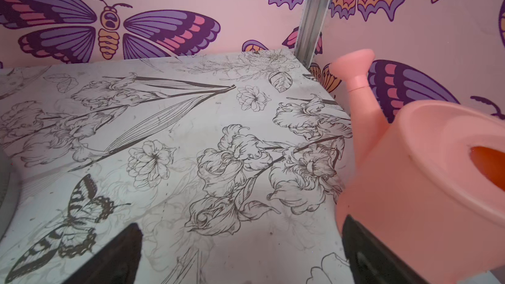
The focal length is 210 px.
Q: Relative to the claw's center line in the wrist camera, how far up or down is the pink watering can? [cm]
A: Offset is 0.4 cm up.
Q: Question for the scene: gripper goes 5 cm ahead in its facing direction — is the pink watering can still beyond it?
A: No
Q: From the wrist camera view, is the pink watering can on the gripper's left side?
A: No
